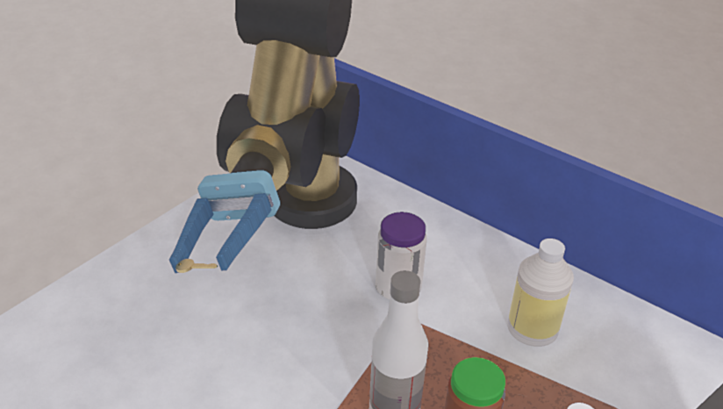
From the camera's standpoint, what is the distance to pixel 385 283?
105.4cm

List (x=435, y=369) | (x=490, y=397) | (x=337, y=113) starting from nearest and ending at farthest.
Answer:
(x=490, y=397) < (x=435, y=369) < (x=337, y=113)

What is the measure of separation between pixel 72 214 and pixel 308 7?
1.988 metres

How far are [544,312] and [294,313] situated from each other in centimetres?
33.2

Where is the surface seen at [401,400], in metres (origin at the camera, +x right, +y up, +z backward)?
(0.044, -0.215, -0.845)

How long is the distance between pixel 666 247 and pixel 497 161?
11.37 inches

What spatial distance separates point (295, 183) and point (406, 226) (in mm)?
162

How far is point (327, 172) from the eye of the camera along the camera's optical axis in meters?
1.164

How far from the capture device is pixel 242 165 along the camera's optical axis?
0.961m

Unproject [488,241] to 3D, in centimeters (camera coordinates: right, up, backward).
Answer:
(19.4, -5.7, -117.7)

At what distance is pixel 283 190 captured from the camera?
1.207 metres

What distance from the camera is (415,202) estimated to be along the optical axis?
4.095 ft

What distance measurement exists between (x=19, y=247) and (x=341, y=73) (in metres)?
1.622

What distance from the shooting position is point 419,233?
1.009 m

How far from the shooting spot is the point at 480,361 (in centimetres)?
83.5

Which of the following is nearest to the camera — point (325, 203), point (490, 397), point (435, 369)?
point (490, 397)

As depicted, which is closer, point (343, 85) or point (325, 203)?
point (343, 85)

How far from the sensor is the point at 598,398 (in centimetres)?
95.2

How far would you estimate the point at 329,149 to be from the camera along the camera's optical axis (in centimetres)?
110.4

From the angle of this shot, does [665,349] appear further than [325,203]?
No

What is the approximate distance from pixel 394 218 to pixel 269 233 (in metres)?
0.238

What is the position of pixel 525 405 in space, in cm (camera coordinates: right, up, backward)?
(19.9, -24.5, -93.8)
